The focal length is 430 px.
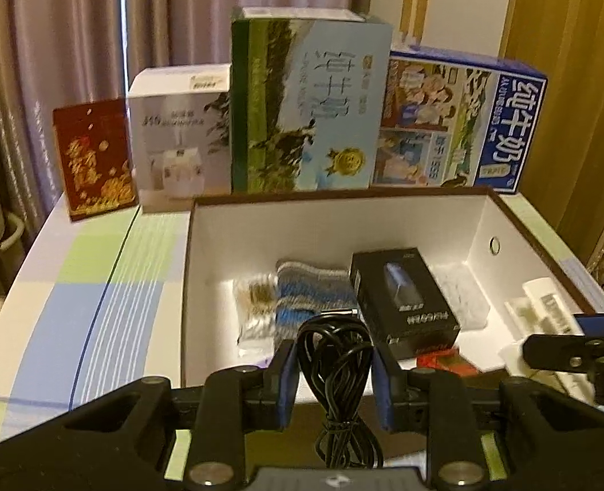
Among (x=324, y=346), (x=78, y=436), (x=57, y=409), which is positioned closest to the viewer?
(x=78, y=436)

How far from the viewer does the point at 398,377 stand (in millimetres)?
108

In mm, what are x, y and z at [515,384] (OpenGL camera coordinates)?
(51, -34, -90)

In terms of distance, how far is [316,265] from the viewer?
1.623 ft

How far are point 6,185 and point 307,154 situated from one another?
1.42 metres

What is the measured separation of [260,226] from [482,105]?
1.320ft

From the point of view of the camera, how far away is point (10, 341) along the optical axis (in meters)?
0.39

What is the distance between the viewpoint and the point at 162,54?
126.3cm

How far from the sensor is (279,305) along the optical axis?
421 mm

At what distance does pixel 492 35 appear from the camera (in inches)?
25.79

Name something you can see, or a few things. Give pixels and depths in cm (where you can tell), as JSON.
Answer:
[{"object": "tall green-and-blue milk carton", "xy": [308, 102], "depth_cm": 53.0}, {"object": "small black box", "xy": [406, 302], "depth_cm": 41.6}, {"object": "coiled black cable", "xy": [343, 400]}, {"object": "open white box", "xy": [211, 239], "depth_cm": 45.5}, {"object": "clip", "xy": [543, 314], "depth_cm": 20.8}, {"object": "blue milk carton", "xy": [463, 125], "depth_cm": 61.4}]

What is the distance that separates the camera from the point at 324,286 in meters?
0.46

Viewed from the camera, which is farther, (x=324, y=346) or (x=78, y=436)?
(x=324, y=346)

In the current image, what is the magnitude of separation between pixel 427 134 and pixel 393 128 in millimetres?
57

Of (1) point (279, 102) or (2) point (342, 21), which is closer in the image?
(2) point (342, 21)

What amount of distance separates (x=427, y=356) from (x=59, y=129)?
0.53m

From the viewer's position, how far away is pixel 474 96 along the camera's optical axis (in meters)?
0.58

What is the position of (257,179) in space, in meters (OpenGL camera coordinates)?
(-0.062, 0.093, -0.591)
